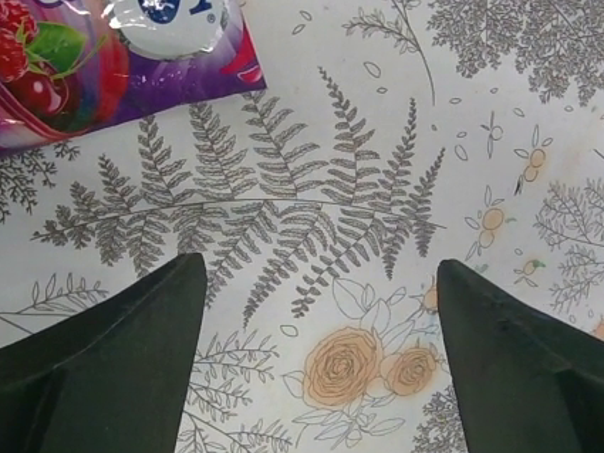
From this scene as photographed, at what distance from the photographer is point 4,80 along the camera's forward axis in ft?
0.46

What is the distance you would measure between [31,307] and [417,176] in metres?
0.15

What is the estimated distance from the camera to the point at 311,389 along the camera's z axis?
245mm

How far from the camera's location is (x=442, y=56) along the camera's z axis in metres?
0.22

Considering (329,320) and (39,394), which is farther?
(329,320)

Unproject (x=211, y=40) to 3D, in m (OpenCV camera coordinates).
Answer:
(-0.026, -0.053, 0.158)

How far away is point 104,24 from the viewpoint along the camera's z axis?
0.14 meters

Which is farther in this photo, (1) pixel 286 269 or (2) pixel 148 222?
(1) pixel 286 269

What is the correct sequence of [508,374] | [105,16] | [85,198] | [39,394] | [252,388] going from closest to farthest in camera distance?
[39,394], [508,374], [105,16], [85,198], [252,388]

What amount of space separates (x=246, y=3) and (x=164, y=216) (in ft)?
0.25

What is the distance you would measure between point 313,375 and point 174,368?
0.417ft

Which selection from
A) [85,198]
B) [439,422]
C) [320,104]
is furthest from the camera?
[439,422]

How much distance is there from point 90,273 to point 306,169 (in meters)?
0.08

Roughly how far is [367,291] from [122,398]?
15.8cm

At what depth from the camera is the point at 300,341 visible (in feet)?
0.77

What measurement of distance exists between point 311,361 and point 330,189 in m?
0.08

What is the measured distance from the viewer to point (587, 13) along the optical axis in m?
0.25

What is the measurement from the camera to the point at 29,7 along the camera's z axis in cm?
13.1

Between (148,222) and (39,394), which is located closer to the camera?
(39,394)

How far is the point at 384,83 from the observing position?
212 millimetres

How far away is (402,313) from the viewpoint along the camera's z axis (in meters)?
0.25

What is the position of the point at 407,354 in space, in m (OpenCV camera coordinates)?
(0.050, 0.060, 0.264)

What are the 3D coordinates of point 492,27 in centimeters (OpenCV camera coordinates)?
(8.0, -8.3, 22.6)
